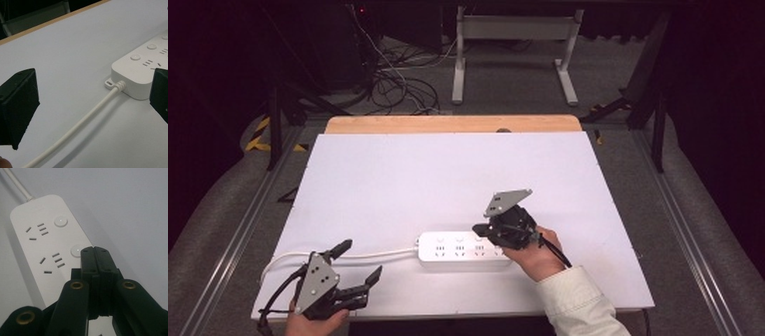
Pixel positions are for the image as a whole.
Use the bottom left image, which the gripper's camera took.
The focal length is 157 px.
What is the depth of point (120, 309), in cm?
6.4
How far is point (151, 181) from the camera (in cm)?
25.5
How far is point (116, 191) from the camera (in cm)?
24.4
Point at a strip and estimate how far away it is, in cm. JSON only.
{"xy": [43, 243], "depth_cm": 16.6}
